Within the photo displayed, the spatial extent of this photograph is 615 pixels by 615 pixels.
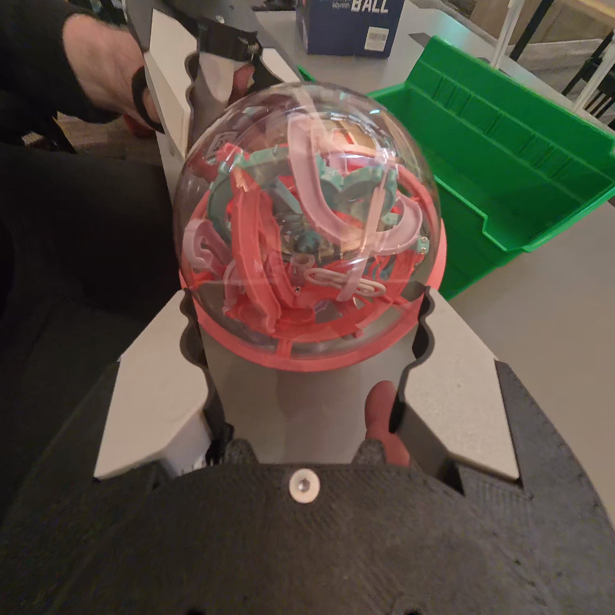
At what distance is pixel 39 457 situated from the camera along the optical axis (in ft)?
0.73

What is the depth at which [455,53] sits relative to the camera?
31.6 centimetres

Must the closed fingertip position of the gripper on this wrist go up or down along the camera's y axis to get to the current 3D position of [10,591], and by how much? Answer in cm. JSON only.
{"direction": "down", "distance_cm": 5.9}

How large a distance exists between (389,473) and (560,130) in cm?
40.0

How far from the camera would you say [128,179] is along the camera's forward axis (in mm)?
347

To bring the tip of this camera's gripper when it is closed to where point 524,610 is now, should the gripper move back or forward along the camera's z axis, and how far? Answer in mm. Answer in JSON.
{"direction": "back", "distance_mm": 116}

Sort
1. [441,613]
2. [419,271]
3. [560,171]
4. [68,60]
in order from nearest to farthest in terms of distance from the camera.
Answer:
[441,613] < [419,271] < [68,60] < [560,171]

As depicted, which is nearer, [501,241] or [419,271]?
[419,271]

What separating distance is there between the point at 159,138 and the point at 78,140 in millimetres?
1534

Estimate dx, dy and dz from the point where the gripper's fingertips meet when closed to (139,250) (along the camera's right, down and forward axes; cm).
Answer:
(-20.3, -5.4, 15.9)

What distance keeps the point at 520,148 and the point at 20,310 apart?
1.845 feet

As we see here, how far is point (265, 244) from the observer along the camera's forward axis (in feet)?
0.36

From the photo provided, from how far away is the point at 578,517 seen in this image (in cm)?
4.9

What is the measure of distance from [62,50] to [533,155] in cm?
48.1

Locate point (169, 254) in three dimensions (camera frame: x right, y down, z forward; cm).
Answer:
(-16.9, -6.5, 31.7)

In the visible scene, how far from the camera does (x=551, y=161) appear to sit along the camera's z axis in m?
0.29

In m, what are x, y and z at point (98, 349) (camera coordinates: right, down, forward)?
(-0.211, 0.042, 0.260)

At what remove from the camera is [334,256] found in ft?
0.36

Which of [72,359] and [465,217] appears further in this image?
[72,359]

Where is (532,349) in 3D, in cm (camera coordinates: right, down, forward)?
(22.0, 4.1, 25.2)

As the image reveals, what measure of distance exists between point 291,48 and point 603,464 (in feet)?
2.50

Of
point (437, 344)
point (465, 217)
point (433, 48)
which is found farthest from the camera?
point (433, 48)

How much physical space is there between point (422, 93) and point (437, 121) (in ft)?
0.15

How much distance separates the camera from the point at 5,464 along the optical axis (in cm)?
21.4

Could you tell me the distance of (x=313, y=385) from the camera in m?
0.22

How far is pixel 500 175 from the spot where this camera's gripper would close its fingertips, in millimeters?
341

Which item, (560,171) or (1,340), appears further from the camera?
(560,171)
